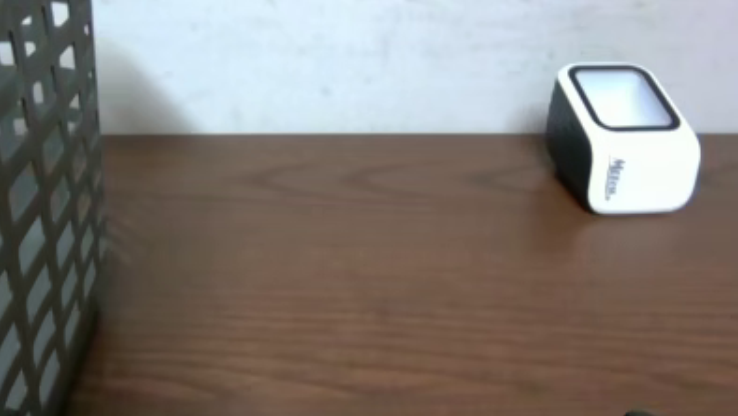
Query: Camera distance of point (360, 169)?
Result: Around 21.8 in.
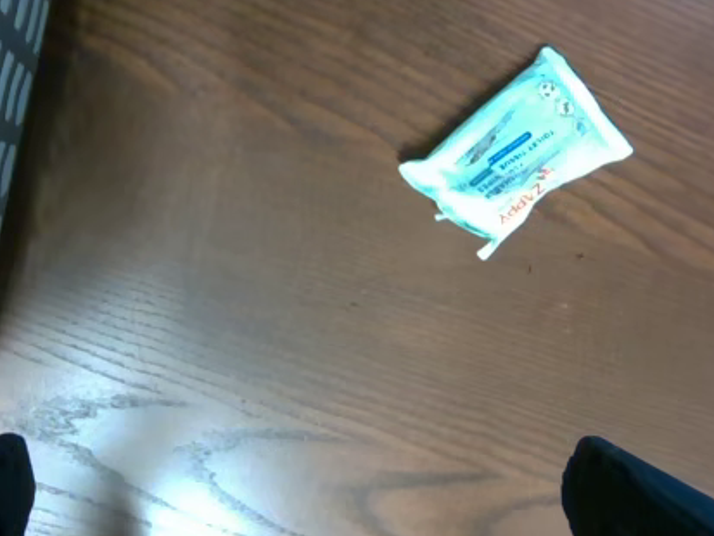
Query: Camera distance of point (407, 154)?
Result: Around 14.4 in.
